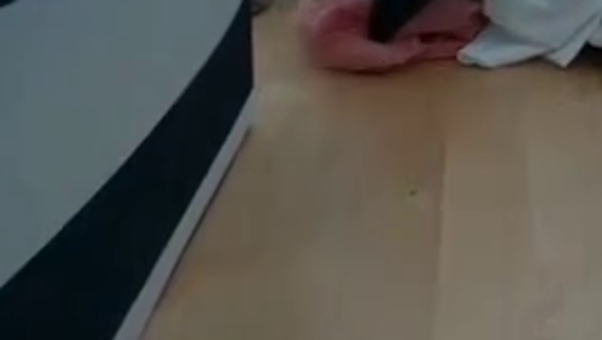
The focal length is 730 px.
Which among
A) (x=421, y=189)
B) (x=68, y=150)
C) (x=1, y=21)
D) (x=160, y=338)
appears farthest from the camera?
(x=421, y=189)

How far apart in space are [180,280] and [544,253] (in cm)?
17.0

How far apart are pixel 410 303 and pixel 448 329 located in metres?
0.02

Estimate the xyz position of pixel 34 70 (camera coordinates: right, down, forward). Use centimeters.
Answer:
(-7.0, -2.6, 20.9)

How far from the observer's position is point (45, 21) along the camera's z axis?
0.21 metres

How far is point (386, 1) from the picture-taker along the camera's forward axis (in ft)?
1.69

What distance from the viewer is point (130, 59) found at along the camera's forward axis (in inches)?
10.56

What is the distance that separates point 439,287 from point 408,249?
0.109 ft

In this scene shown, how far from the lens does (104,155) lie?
0.839ft

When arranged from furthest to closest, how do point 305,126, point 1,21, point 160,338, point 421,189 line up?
1. point 305,126
2. point 421,189
3. point 160,338
4. point 1,21

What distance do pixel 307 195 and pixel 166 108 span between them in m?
0.11

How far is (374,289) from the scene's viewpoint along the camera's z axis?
31.9cm

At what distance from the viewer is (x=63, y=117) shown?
226 millimetres

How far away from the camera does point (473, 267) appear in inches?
12.72

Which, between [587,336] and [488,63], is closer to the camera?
[587,336]

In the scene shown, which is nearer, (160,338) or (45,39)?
(45,39)

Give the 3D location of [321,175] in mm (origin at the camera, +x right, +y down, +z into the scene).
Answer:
(12, 4, 414)

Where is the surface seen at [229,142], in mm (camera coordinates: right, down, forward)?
(-38, -14, 416)

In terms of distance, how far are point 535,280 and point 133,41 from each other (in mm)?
190

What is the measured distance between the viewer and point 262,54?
592 mm

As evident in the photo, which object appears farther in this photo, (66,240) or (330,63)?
(330,63)

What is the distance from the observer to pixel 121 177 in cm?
27.2

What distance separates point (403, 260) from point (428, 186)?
6.6 centimetres
